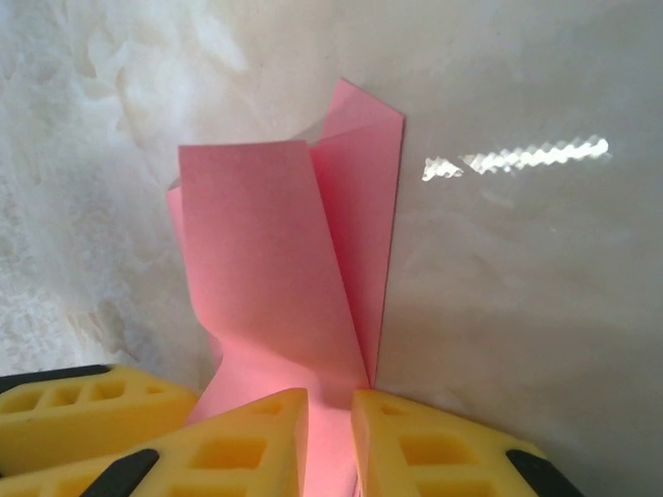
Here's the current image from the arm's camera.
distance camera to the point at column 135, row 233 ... 5.5 in
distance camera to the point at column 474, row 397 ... 2.9 in
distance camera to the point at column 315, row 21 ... 2.8 in
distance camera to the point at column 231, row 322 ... 3.8 in
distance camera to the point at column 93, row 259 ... 6.7 in
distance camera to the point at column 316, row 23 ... 2.8 in
